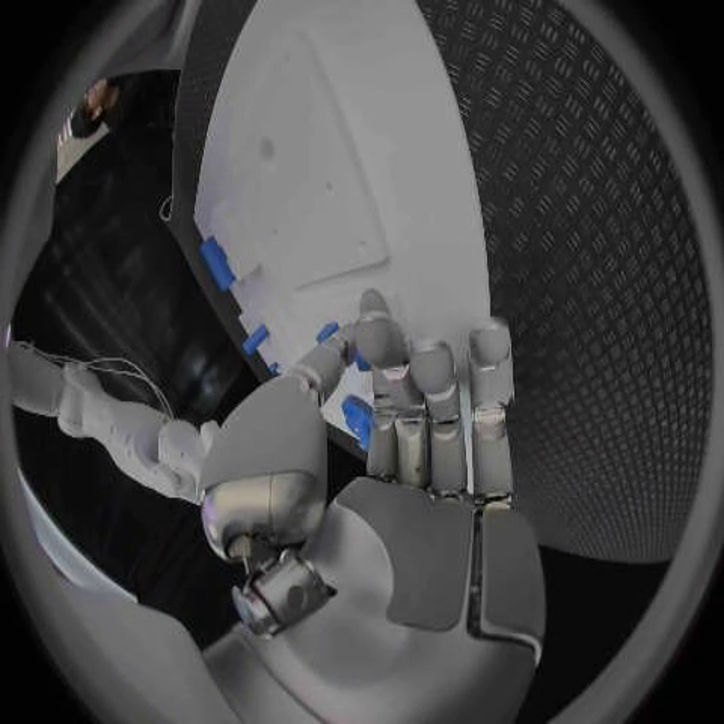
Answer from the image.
Is the point at (x=189, y=264) nearer the camera than the point at (x=521, y=368), or is it the reverse?
The point at (x=521, y=368).
What's the distance to the point at (x=417, y=189) from the camera position, in cm?
8.1 centimetres.
Work out how far the point at (x=196, y=305) is from the camera's viewpoint. In cm, please.
50.6 centimetres.
Where along the depth axis is the point at (x=374, y=150), counting from the camera, in cm?
7.9 centimetres.
How far away does the point at (x=528, y=370) sit from the point where this was shot, in cm?
9.8 centimetres.
Distance of the point at (x=483, y=305) from the lens, in cm?
9.4 centimetres.
The point at (x=528, y=370) and the point at (x=374, y=150): distance, in cm?
12.6 centimetres.
